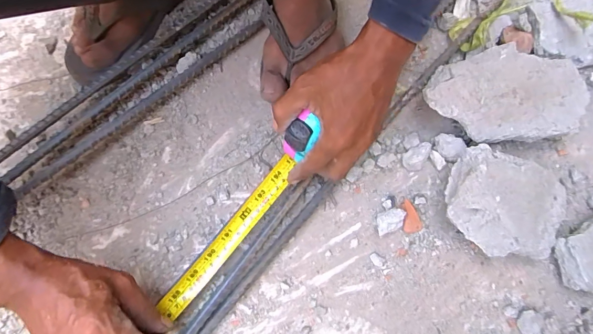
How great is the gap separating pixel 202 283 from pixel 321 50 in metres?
0.29

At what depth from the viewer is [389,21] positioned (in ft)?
0.90

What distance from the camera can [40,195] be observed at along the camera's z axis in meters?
0.43

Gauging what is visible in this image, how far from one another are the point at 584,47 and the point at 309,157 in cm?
36.8

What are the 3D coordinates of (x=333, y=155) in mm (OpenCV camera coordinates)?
(33, -10, 312)

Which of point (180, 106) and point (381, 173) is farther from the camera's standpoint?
point (180, 106)

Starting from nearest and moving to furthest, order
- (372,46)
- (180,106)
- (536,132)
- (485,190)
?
1. (372,46)
2. (485,190)
3. (536,132)
4. (180,106)

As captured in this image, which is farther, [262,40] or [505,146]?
[262,40]

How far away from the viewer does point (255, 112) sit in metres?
0.45

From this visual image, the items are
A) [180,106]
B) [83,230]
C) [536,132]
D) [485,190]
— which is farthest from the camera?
[180,106]

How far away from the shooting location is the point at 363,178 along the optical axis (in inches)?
16.20

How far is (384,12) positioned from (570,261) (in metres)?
0.30

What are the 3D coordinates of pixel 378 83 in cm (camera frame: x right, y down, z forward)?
(6.6, -6.7, 28.9)

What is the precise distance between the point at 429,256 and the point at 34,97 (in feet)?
1.70

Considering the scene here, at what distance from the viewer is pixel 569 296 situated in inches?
14.14

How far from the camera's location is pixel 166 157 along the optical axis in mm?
440

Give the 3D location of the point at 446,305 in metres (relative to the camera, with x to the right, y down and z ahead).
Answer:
(0.152, 0.139, 0.365)

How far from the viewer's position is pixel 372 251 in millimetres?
386

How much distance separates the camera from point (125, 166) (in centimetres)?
43.9

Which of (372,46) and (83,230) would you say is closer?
(372,46)

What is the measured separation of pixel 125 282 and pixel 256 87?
0.26 m

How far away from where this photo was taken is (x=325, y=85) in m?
0.29

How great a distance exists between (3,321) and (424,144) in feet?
1.57
